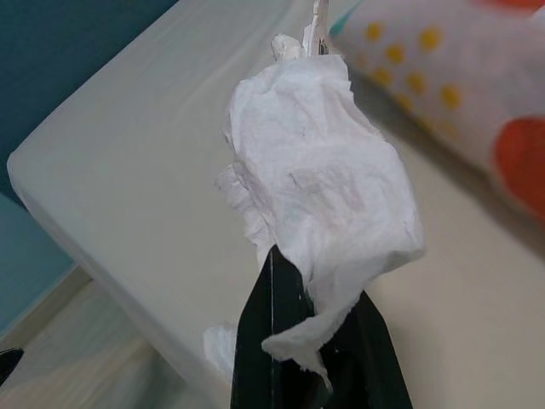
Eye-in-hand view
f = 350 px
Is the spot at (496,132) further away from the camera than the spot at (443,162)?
No
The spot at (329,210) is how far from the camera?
About 82 mm.
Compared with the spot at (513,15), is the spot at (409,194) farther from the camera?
No
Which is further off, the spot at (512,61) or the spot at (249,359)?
The farther one is the spot at (512,61).
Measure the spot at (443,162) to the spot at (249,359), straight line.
Roughly 250 mm.
